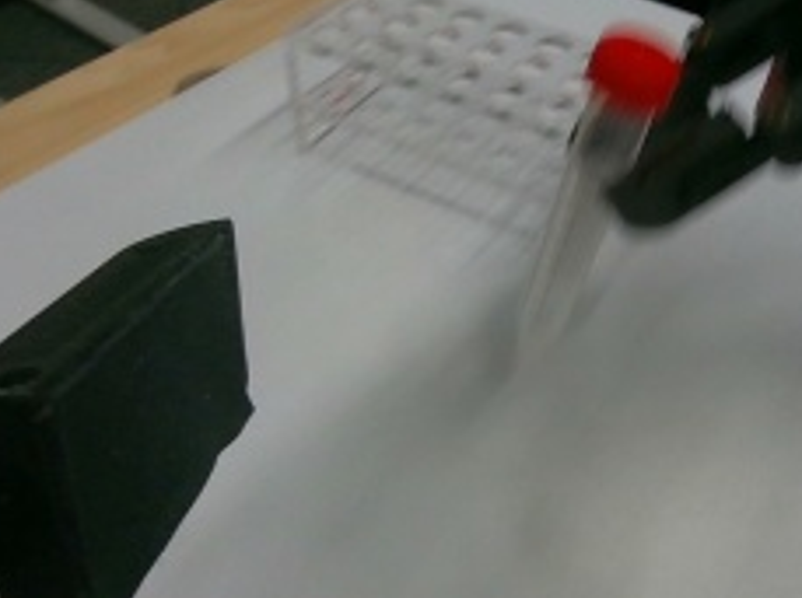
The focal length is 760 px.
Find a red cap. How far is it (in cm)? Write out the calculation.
Pixel: (635, 61)
Opposite edges: (593, 50), (675, 90)
Apparent span = √((675 − 593)² + (90 − 50)²) = 91 px
Real span ≈ 2.2 cm
Depth = focal length × real span / apparent span = 760 × 2.2 / 91 = 18.4 cm
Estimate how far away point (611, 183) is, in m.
0.199
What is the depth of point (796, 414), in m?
0.310
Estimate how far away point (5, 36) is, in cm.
158.1
